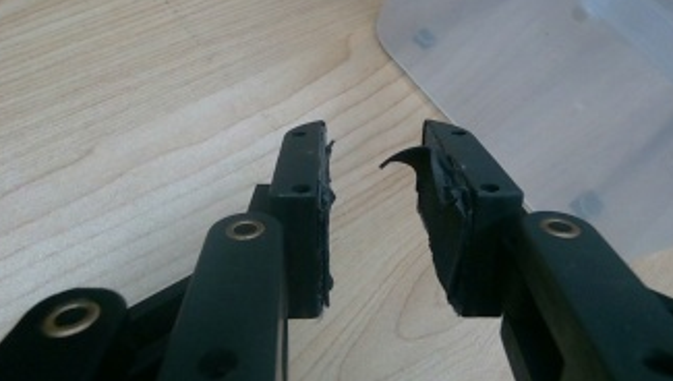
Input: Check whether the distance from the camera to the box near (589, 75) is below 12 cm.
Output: no
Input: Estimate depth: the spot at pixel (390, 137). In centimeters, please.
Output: approx. 21.1 cm
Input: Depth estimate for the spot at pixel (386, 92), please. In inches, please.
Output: approx. 8.8 in
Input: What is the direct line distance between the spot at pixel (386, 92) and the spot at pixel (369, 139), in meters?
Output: approx. 0.031 m
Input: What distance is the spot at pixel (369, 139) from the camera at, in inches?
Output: approx. 8.2 in
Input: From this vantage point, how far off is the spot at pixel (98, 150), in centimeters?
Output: approx. 18.1 cm
